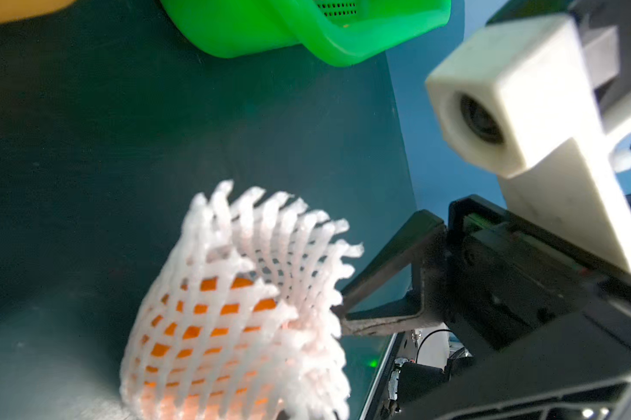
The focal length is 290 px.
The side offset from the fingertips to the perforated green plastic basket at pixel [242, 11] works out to 1.3 inches left.
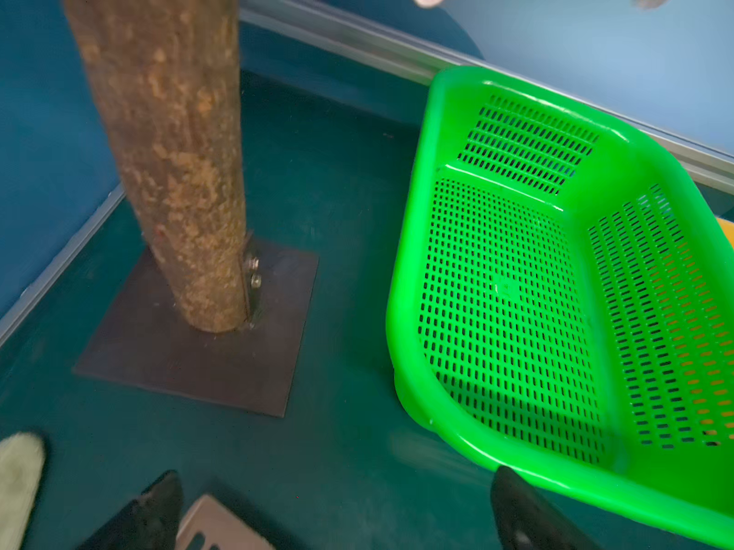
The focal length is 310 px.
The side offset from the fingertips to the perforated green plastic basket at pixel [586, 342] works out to 9.4 inches right.
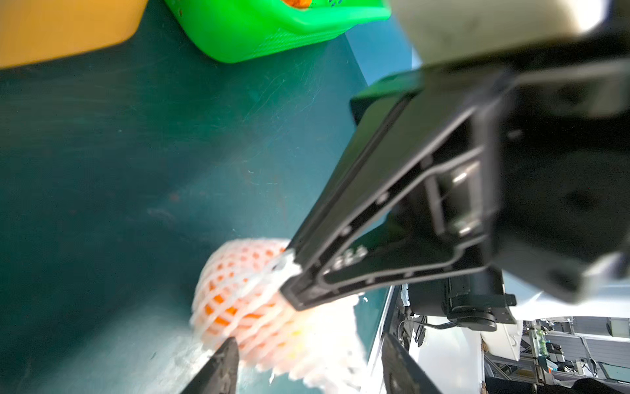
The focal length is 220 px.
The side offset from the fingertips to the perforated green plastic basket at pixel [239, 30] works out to 2.2 inches left.
